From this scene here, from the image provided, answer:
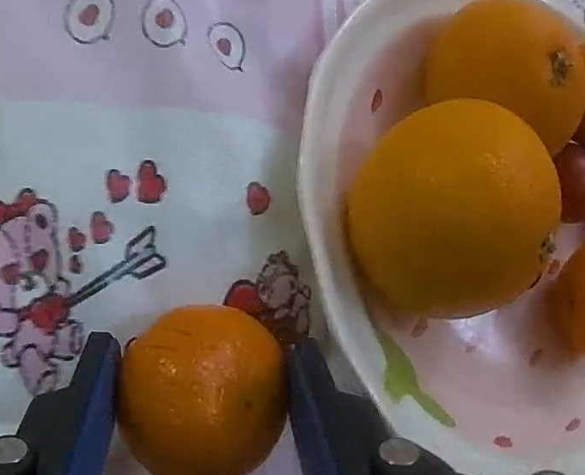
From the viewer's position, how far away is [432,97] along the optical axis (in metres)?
0.173

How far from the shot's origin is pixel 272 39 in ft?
0.545

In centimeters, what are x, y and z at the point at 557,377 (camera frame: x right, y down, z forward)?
(10.6, 5.4, 18.5)

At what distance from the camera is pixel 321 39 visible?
0.175 metres

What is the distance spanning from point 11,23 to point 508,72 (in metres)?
0.152

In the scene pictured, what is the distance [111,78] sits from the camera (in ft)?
0.455

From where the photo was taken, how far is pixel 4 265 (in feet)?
0.405

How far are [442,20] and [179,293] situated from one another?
137 mm

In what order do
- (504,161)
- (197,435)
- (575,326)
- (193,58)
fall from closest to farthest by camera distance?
1. (197,435)
2. (504,161)
3. (193,58)
4. (575,326)

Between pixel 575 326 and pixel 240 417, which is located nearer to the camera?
pixel 240 417

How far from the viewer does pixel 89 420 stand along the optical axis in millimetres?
88

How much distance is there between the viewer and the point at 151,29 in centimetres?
14.5

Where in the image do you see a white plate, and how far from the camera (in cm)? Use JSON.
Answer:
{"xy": [332, 149], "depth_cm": 15.2}

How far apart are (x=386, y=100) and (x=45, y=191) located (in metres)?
0.114

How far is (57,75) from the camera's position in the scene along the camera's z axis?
0.436 ft

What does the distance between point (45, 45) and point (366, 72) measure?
10.1cm

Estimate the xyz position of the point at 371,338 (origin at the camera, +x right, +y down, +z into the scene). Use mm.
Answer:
(22, 28, 143)

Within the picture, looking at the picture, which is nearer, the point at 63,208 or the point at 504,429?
the point at 63,208
